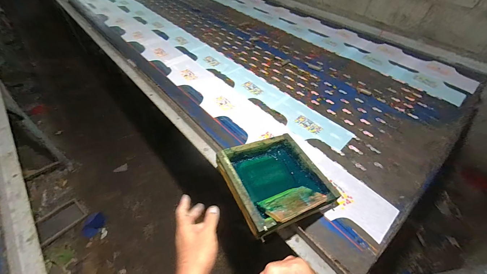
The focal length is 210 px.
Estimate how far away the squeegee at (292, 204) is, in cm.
51.5
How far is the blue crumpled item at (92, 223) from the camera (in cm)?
146.1
